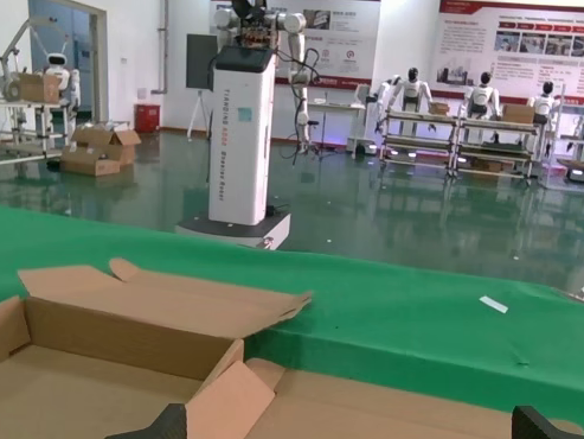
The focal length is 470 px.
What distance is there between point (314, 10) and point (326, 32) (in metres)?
0.331

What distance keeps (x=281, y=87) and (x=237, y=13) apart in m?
3.565

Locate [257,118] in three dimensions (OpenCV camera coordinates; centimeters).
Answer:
(-18.2, -54.1, 250.1)

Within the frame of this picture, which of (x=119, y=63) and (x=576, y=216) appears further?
(x=119, y=63)

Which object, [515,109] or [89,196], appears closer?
[89,196]

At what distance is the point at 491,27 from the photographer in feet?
19.327

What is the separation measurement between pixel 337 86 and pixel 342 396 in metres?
6.384

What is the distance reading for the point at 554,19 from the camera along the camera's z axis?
5.704 metres

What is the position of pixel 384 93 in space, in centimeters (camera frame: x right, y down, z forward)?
(117.6, -160.3, 586.0)

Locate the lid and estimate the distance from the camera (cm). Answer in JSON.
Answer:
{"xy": [406, 433], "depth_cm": 39.6}

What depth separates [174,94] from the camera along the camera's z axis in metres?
7.050

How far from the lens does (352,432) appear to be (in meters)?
0.393

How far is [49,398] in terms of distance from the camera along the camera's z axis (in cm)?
42.0

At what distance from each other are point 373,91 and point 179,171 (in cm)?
290.2

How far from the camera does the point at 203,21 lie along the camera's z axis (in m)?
6.644

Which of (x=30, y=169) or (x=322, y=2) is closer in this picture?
(x=30, y=169)

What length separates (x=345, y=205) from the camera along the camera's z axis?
13.685 feet

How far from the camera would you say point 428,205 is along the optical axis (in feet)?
14.302
